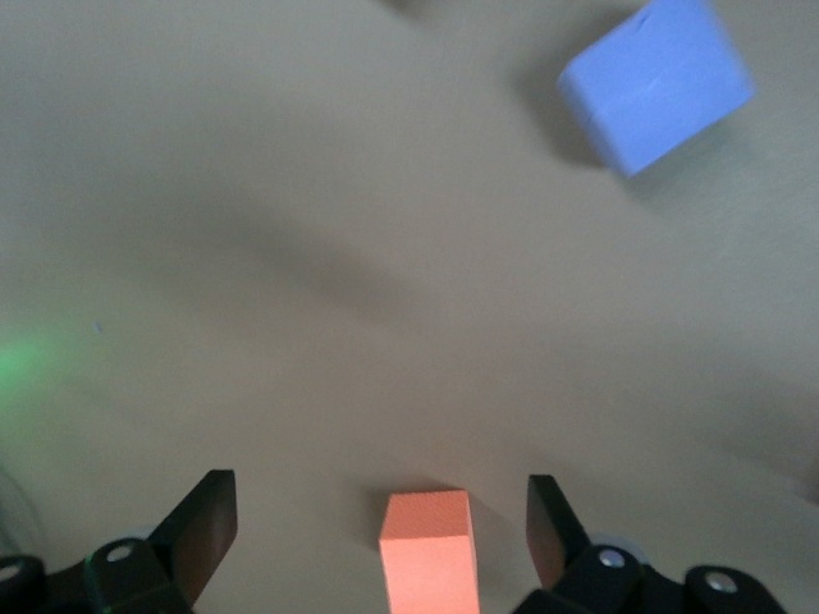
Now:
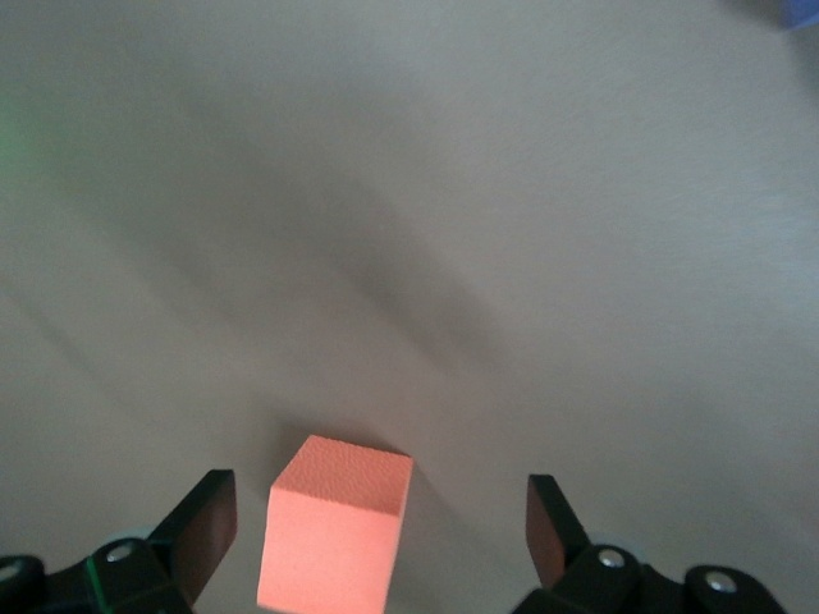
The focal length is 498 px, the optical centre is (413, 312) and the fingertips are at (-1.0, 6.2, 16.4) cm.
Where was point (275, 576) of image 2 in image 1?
[401, 600]
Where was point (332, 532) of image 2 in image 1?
[428, 559]
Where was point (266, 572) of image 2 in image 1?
[394, 600]
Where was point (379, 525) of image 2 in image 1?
[457, 546]
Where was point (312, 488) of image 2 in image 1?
[406, 532]
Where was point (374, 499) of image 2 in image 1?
[448, 528]
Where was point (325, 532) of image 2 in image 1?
[424, 560]
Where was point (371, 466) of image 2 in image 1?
[439, 504]
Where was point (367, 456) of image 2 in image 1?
[434, 498]
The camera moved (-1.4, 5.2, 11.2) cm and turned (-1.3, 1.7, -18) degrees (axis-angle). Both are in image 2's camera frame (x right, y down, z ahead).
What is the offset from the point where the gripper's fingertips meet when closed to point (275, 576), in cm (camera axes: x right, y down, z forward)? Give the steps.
Match in image 1: (401, 600)
Lens distortion: small, but the shift is too small to rely on once the turn is undone
Estimated depth: about 22.3 cm
Right of the camera: about -6.2 cm
Down from the camera: about 12.0 cm
Offset = (right, down, depth) - fingertips = (-6.2, 12.0, 22.3) - (-1.0, 6.2, 16.4) = (-5.2, 5.8, 5.9) cm
Would the fingertips close on that exact spot? no
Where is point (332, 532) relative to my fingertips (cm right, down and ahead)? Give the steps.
Match in image 1: (428, 559)
Lens distortion: small
With the camera's turn undone = (428, 559) rotated by (1.3, -1.7, 18) degrees = (339, 536)
Disparity in x = 339 - 332 = 7 px, too small to triangulate
Estimated depth: about 21.5 cm
Right of the camera = (x - centre x) * depth / focal length = (332 - 413) * 21.5 / 498 = -3.5 cm
Down from the camera = (y - centre y) * depth / focal length = (532 - 312) * 21.5 / 498 = 9.5 cm
Offset = (right, down, depth) - fingertips = (-3.5, 9.5, 21.5) - (-1.0, 6.2, 16.4) = (-2.5, 3.3, 5.1) cm
Would the fingertips close on that exact spot? no
